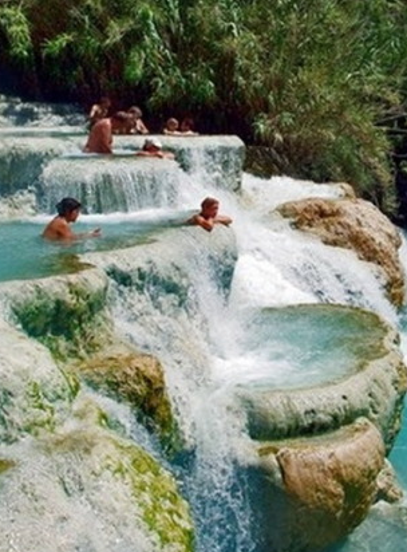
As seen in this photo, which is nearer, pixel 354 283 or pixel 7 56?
pixel 354 283

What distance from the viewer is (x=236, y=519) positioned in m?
5.27

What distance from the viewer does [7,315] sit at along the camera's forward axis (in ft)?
18.0

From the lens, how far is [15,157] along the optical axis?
9.96m

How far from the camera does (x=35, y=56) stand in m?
16.2

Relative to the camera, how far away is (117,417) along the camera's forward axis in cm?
510

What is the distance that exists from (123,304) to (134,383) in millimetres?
1433

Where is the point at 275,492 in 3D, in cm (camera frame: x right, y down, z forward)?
(44, 133, 522)

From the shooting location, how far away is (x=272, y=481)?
5.24m

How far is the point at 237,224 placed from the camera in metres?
10.4

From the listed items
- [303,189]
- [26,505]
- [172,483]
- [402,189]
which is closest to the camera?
[26,505]

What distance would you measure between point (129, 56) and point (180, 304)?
850cm

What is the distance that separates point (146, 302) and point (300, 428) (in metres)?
1.82

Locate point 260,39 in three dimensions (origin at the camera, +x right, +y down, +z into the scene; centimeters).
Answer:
(100, -415, 1467)

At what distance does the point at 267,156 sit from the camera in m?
14.7

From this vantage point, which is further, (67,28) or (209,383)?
(67,28)

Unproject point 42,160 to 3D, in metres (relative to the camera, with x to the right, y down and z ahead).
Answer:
(-1.92, -1.38, 10.09)

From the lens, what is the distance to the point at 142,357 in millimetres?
5557

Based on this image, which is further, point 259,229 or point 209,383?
point 259,229

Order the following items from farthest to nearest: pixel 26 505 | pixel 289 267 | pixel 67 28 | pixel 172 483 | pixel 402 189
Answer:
pixel 402 189, pixel 67 28, pixel 289 267, pixel 172 483, pixel 26 505

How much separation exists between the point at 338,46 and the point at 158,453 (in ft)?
38.4

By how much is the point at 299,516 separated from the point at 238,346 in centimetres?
228

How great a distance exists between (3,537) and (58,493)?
1.35ft
